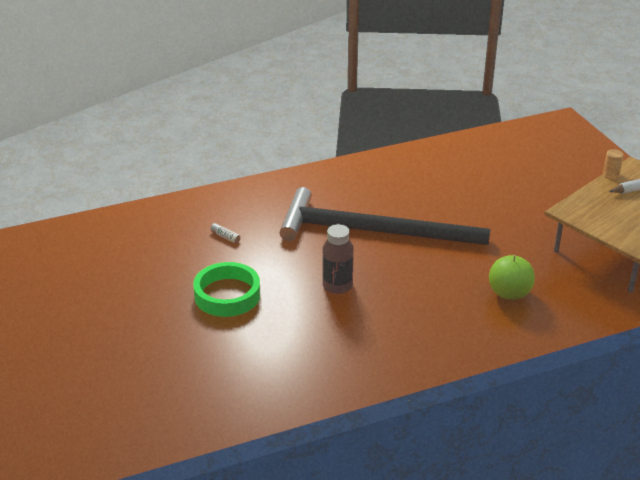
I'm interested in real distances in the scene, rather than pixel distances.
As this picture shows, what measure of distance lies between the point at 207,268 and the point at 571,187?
622 mm

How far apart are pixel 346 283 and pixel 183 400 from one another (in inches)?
11.87

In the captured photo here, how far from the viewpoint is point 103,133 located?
12.177ft

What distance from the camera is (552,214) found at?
60.35 inches

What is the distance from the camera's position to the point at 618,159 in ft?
5.20

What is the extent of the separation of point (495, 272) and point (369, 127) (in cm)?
140.9

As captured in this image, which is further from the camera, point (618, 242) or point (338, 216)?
point (338, 216)

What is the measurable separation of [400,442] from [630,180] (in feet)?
2.69

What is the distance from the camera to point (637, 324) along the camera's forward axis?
4.764 ft

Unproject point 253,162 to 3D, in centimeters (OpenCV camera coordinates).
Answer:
(-22.3, -26.0, 355.7)

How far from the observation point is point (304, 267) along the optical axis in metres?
1.56

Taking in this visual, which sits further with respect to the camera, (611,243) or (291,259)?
(291,259)

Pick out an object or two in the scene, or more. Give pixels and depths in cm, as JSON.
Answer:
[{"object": "battery", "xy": [225, 233], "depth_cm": 160.4}, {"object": "bottle", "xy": [338, 260], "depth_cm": 147.1}]

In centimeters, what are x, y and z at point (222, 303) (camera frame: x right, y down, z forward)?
(-13.4, 8.7, 145.2)

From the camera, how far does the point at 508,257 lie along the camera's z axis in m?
1.48

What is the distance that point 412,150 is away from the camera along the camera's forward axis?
182.1cm

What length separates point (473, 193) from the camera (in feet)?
5.62

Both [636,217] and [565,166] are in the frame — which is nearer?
[636,217]
